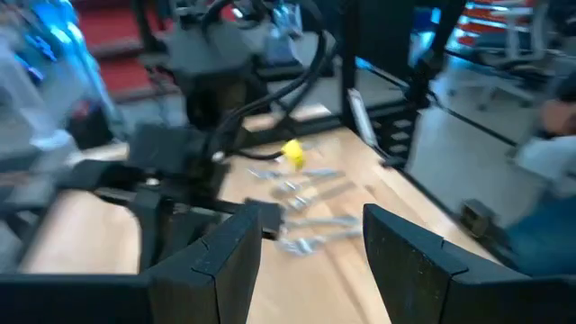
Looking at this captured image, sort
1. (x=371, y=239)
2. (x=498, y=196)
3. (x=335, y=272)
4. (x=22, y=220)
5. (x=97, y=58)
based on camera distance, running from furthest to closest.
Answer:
(x=97, y=58) → (x=498, y=196) → (x=22, y=220) → (x=335, y=272) → (x=371, y=239)

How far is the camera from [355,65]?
72.6 centimetres

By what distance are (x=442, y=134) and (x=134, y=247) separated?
2.541 meters

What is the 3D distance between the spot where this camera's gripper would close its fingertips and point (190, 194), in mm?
170

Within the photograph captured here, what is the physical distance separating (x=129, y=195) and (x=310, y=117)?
0.670 metres

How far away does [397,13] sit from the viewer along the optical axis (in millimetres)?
3196

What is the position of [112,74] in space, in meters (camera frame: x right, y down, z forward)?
(-1.387, -0.705, 2.246)

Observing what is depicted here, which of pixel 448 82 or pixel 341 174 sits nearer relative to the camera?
pixel 341 174

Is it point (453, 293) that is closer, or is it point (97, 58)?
point (453, 293)

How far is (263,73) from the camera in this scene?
3.668ft

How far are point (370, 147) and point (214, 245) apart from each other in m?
0.706

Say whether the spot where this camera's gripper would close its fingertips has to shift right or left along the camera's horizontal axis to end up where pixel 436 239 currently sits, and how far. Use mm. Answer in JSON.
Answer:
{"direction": "right", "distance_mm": 27}

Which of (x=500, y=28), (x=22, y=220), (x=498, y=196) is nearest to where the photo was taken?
(x=22, y=220)

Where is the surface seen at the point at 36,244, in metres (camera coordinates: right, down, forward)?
(-0.472, 0.148, 0.536)

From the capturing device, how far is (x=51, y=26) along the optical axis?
13.310 feet

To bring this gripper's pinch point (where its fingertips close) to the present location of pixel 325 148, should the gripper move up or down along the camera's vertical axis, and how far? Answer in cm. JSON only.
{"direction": "up", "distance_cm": 6.2}

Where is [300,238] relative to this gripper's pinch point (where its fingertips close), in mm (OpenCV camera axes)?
(7, 108, 392)

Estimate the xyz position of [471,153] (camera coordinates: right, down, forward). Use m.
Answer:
(1.381, -0.088, 2.210)

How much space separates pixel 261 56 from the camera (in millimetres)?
1135

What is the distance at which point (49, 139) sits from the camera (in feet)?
8.805

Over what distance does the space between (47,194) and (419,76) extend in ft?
3.173

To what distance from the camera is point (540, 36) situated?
9.139 ft

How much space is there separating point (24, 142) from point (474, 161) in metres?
3.837

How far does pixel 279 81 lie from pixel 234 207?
956 mm

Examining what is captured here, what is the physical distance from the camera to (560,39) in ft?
9.053

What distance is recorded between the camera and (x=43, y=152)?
248.0cm

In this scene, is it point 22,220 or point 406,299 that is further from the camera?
point 22,220
